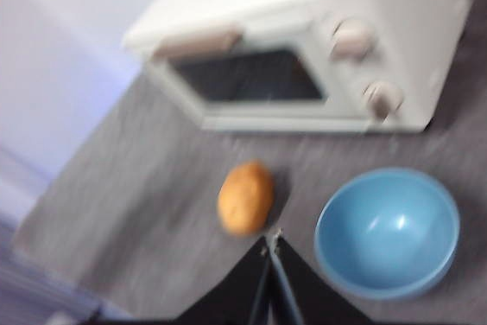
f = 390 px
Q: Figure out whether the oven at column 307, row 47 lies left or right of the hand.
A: right
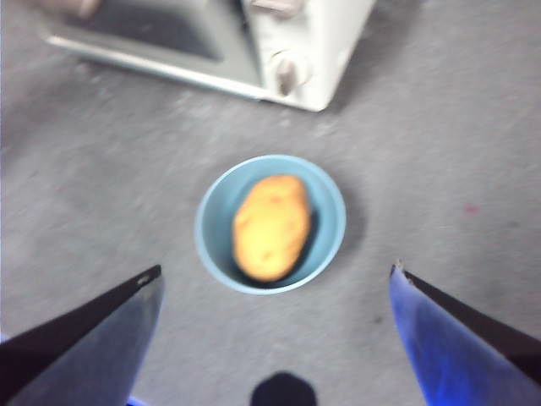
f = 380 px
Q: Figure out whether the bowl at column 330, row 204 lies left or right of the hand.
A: right
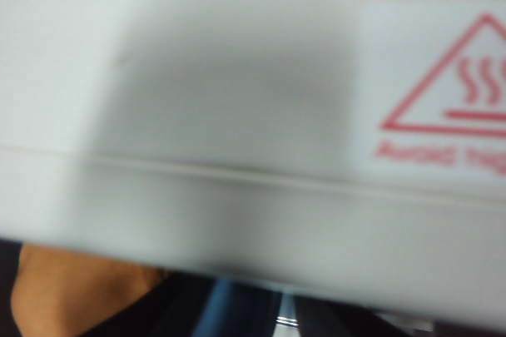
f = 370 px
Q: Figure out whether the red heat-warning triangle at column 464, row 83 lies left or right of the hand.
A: right
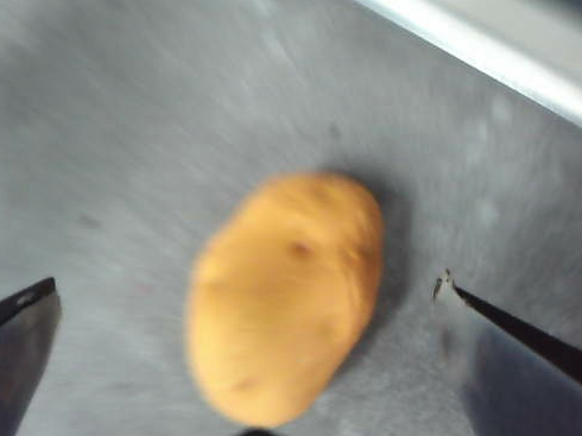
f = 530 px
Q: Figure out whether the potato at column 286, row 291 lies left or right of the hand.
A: right
